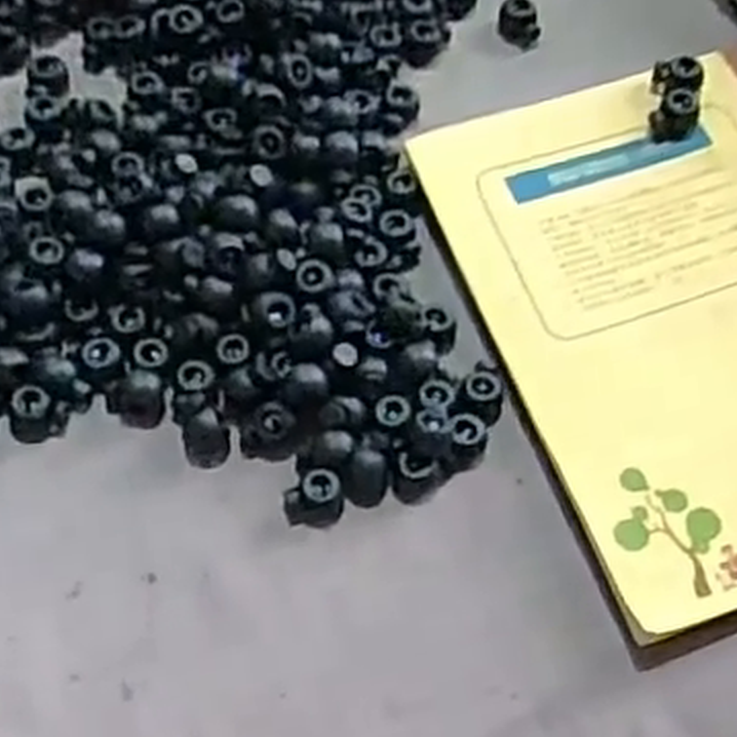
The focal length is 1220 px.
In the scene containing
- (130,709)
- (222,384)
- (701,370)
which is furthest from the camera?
(701,370)

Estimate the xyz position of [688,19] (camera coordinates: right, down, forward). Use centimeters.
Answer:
(13.1, -14.2, 50.0)

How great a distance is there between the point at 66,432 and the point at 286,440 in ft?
0.24

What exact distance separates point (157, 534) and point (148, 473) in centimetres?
2.2

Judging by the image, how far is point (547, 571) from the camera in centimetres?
39.2

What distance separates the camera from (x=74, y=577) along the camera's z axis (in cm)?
39.0

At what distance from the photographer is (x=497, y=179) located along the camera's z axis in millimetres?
459

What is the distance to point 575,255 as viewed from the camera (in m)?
0.44

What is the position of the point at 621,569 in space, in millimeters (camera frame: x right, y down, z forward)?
(80, 64, 380)

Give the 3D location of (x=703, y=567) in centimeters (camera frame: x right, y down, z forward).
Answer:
(10.6, 6.3, 38.1)

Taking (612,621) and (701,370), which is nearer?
(612,621)

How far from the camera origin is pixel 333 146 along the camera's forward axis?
449 millimetres

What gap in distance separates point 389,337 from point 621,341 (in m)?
0.12

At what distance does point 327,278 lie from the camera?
0.42 meters

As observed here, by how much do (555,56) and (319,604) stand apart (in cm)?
25.1

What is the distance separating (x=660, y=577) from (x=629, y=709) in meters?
0.04

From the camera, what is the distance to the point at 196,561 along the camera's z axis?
0.39m

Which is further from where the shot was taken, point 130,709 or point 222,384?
point 222,384

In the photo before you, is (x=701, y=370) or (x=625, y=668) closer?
(x=625, y=668)

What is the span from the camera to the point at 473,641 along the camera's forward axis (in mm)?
379

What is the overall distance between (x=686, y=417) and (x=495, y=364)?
0.09 m

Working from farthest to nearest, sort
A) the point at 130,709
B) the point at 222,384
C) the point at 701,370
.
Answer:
the point at 701,370
the point at 222,384
the point at 130,709

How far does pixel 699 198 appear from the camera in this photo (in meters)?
0.45
